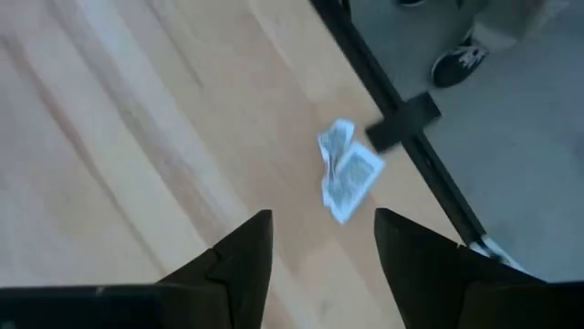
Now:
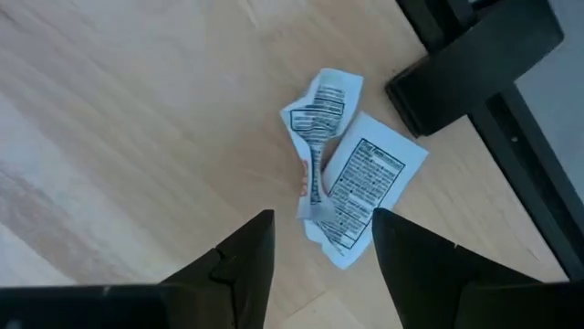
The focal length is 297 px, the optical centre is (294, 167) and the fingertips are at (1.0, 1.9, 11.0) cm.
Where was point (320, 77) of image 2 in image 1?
[335, 123]
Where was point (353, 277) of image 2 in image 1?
[349, 230]
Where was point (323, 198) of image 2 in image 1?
[335, 179]
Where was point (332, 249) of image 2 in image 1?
[336, 209]
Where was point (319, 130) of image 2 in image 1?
[334, 147]
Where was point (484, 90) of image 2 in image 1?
[408, 133]
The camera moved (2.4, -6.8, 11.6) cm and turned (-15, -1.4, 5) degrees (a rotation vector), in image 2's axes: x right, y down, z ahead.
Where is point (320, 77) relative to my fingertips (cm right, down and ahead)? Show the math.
In image 1: (335, 123)
Lens distortion: small
Corrected for the turn = (335, 123) rotated by (15, 1.4, -5) degrees = (338, 34)
Parallax in y = 34 - 77 = -43 px
Pixels from centre = 34 - 167 = -133 px
Depth = (focal length · move down - pixels from centre · move ahead) / parallax = (297 · (-6.8) - (-133) · 11.6) / (-43) = (-2019.6 - (-1542.8)) / (-43) = -476.8 / (-43) = 11.1 cm
Right of the camera = (x - centre x) · depth / focal length = (320 - 294) · 11.1 / 297 = 1.0 cm
Down from the camera = (y - centre y) · depth / focal length = (77 - 167) · 11.1 / 297 = -3.4 cm
From the fingertips = (right, down, depth) - fingertips = (1.0, -3.4, 11.1) - (1.0, 1.9, 11.0) = (0.0, -5.3, 0.1) cm
Between the fingers? no
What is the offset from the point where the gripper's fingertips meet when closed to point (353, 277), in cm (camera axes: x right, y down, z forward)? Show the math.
In image 1: (349, 230)
Lens distortion: small
Corrected for the turn = (349, 230) rotated by (15, 1.4, -5) degrees = (357, 146)
Parallax in y = 146 - 277 = -131 px
Pixels from centre = 146 - 167 = -21 px
Depth = (focal length · move down - pixels from centre · move ahead) / parallax = (297 · (-6.8) - (-21) · 11.6) / (-131) = (-2019.6 - (-243.6)) / (-131) = -1776 / (-131) = 13.6 cm
Right of the camera = (x - centre x) · depth / focal length = (353 - 294) · 13.6 / 297 = 2.7 cm
Down from the camera = (y - centre y) · depth / focal length = (277 - 167) · 13.6 / 297 = 5.0 cm
From the fingertips = (right, down, depth) - fingertips = (2.7, 5.0, 13.6) - (1.0, 1.9, 11.0) = (1.7, 3.1, 2.6) cm
Between the fingers? no
